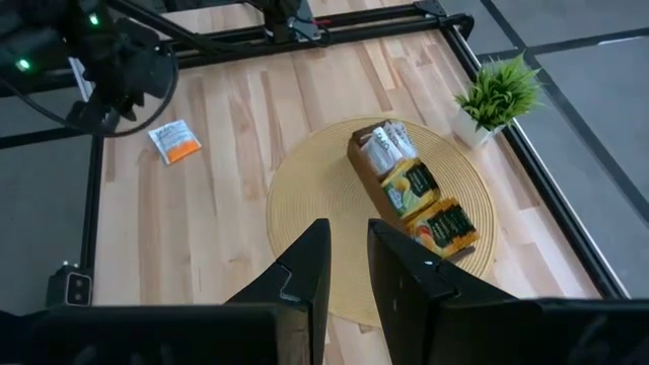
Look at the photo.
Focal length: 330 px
Comparing the spot at pixel [151, 285] and the spot at pixel [613, 102], the more distant object is the spot at pixel [613, 102].
Between the spot at pixel [356, 58] and the spot at pixel [482, 287], the lens is nearest to the spot at pixel [482, 287].
From the viewpoint of this photo, the spot at pixel [587, 63] is 1914 mm away.
The spot at pixel [522, 158] lies at roughly 584 mm from the camera.
Along the camera's viewing axis, the spot at pixel [233, 81] is 668 mm out.
Measured in 3D, the distance from the spot at pixel [587, 63] to the spot at pixel [151, 285] is 2452 mm.
